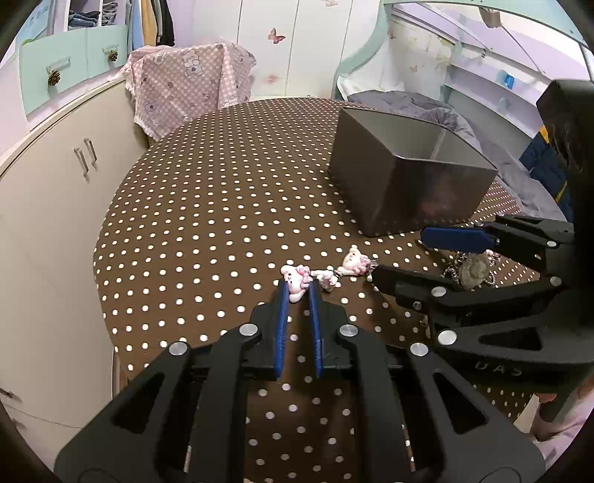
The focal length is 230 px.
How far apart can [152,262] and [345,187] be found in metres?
0.16

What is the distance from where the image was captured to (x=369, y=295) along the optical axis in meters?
0.13

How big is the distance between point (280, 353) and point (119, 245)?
5.66 inches

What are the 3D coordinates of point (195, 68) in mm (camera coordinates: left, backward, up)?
(435, -728, 686)

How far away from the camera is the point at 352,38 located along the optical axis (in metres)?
1.24

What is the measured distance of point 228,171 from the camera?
0.21 metres

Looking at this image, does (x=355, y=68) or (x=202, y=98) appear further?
(x=355, y=68)

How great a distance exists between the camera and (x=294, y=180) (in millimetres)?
205

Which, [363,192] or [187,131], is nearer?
[363,192]

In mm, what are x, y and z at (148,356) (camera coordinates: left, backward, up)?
(78, -88, -66)

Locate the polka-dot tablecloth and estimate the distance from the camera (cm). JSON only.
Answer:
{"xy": [208, 207], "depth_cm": 16.8}

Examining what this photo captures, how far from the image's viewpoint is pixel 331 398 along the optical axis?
0.289 feet

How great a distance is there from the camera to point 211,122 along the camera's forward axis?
293 millimetres

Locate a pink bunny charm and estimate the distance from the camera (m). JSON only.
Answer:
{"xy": [294, 280], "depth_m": 0.128}

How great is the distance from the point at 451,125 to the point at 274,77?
124.7 centimetres

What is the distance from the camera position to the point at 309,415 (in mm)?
81

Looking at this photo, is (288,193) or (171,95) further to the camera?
(171,95)

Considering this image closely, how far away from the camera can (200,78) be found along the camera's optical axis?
76.5cm

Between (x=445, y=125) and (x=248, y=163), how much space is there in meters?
1.17
